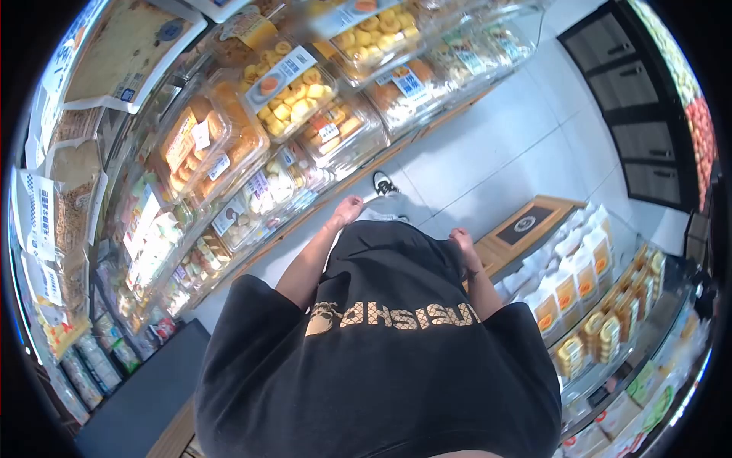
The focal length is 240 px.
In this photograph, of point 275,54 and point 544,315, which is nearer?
point 275,54

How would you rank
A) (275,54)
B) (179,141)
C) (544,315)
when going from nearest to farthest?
(179,141) → (275,54) → (544,315)

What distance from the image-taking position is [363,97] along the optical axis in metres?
0.533

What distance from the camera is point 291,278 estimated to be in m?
0.384

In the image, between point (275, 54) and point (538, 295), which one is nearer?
point (275, 54)

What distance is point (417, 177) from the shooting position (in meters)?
1.281

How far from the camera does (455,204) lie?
1316 millimetres

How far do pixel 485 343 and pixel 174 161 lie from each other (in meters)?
0.524

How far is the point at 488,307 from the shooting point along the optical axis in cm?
42.8

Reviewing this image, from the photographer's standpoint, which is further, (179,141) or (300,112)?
(300,112)

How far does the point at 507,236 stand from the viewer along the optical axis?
111.3 centimetres

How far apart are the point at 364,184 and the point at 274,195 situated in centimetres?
78.7

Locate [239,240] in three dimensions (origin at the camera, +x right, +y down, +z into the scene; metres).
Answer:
(-0.409, 0.022, 0.651)

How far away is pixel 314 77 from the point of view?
0.360 metres

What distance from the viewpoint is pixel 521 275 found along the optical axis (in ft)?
2.496

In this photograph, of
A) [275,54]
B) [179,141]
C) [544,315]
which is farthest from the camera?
[544,315]

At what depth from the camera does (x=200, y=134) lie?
0.840 ft

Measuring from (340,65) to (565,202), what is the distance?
47.18 inches

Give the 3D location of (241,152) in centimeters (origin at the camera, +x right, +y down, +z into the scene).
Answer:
(-21.8, -13.6, 33.7)

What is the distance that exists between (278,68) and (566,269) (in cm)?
101.3

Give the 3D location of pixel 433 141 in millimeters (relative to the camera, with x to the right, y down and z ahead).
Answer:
(343, -505, 1202)

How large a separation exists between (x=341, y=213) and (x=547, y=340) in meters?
0.892

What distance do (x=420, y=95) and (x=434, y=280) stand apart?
44.9 centimetres
